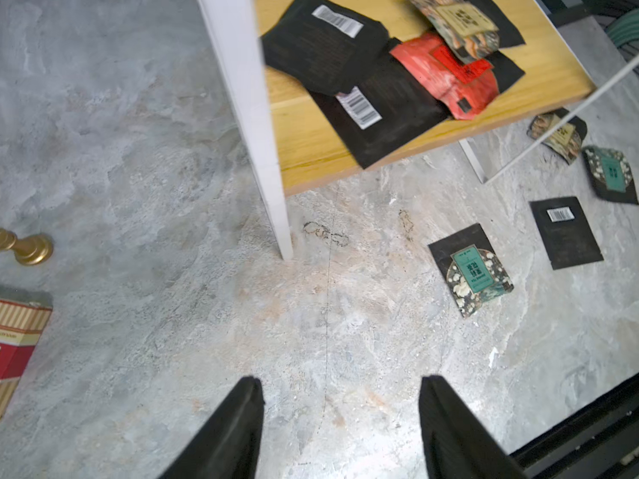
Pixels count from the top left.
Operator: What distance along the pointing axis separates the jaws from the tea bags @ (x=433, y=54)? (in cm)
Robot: 18.4
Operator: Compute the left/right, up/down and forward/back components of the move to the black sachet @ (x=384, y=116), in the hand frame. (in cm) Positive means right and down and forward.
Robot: (2.9, -6.2, 14.7)
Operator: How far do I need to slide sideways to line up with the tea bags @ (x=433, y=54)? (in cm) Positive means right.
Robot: 6.9
